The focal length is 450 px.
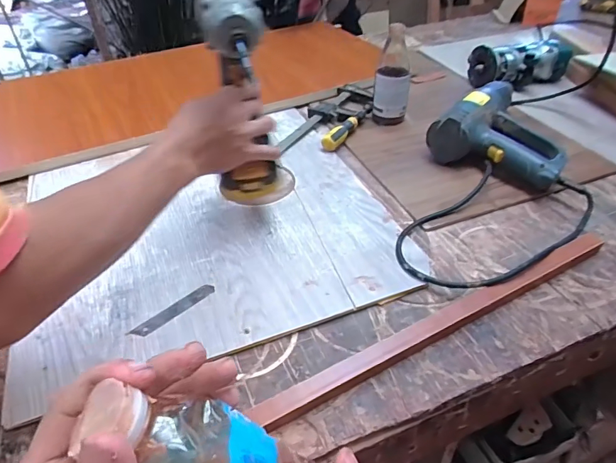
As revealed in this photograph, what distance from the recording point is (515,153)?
0.65m

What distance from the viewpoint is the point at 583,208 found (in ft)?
2.09

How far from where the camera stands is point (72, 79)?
1.00 meters

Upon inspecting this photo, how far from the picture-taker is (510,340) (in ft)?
1.58

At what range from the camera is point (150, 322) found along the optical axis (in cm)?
50.2

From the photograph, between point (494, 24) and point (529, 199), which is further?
point (494, 24)

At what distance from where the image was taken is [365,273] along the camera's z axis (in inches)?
21.75

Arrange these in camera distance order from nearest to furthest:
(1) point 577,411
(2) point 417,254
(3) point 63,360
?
1. (3) point 63,360
2. (2) point 417,254
3. (1) point 577,411

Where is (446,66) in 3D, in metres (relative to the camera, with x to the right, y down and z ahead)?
(0.316, -0.375, 1.028)

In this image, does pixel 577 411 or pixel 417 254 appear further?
pixel 577 411

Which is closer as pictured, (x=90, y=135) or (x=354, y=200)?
(x=354, y=200)

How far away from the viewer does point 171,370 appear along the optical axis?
200 mm

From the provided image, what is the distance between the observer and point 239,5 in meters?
0.43

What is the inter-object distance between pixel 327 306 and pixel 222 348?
126mm

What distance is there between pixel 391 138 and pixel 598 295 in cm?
40.5

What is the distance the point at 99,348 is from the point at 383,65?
0.62m

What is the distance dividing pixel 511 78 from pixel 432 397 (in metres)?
0.73

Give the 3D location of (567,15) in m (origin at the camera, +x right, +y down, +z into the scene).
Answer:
(0.844, -0.703, 1.467)

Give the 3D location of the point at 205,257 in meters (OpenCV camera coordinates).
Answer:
(-0.132, 0.034, 0.580)

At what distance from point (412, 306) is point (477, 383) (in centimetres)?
10.9

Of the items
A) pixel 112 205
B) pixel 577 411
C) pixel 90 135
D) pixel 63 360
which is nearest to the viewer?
pixel 112 205

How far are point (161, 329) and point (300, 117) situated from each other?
50.7cm

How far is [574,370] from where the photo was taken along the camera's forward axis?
52.2 cm
